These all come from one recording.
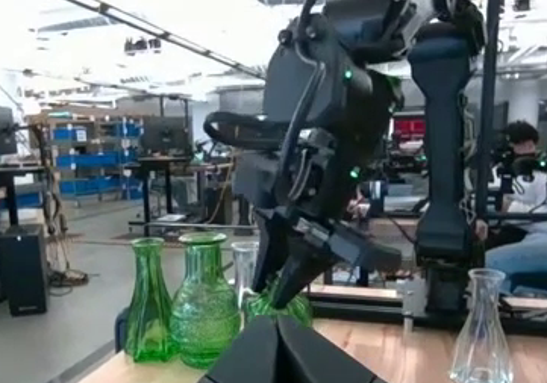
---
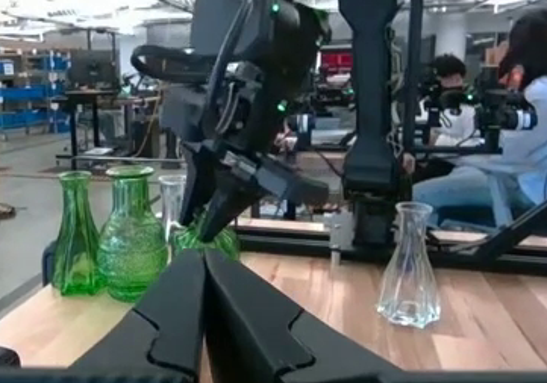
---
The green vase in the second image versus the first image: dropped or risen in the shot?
Risen.
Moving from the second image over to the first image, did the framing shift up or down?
Up.
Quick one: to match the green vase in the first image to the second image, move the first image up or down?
Up.
